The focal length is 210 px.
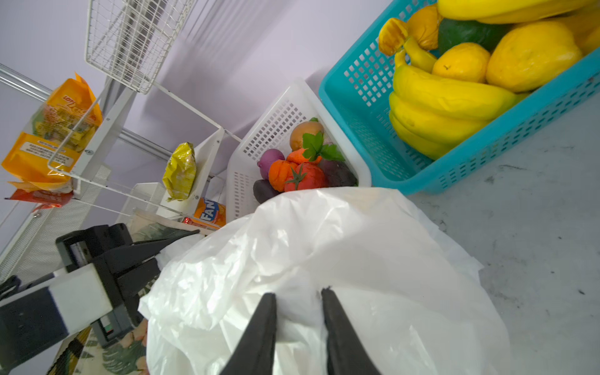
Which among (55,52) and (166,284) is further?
(55,52)

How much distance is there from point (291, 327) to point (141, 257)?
0.198 meters

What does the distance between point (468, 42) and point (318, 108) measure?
0.190 m

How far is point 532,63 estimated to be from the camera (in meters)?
0.180

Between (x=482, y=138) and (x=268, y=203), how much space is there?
0.566ft

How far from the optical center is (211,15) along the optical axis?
1.362 ft

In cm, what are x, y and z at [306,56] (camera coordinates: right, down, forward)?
(2.2, -25.4, 45.7)

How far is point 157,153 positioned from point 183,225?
0.587 meters

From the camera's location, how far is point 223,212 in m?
0.577

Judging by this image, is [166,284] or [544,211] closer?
[166,284]

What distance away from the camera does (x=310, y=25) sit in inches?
16.02

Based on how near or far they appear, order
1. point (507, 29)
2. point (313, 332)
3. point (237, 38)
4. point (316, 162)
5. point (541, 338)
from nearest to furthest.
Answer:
point (313, 332)
point (541, 338)
point (507, 29)
point (316, 162)
point (237, 38)

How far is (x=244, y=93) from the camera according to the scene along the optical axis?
0.555 m

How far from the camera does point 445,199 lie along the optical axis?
0.848ft

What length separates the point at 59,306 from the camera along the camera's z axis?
12.5 centimetres

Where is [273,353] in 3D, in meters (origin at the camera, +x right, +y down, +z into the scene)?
(-0.008, 0.060, 0.078)

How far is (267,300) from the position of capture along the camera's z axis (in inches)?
3.33

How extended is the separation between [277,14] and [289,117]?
18.3 cm

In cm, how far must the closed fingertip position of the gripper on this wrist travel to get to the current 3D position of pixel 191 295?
5.6

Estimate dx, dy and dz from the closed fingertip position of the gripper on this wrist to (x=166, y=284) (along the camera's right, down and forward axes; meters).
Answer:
(-0.075, 0.006, 0.029)

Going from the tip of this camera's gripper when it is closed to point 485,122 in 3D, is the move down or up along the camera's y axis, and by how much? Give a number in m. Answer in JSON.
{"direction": "up", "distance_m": 0.105}

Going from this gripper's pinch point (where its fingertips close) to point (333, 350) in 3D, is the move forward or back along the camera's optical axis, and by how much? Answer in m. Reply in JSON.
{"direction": "back", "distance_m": 0.030}

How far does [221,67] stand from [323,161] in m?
0.346

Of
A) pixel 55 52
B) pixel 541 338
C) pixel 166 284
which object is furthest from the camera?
pixel 55 52

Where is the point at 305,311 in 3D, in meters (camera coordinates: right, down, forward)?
(0.003, 0.044, 0.077)

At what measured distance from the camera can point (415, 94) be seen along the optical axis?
0.243 meters

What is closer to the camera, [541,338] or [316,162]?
[541,338]
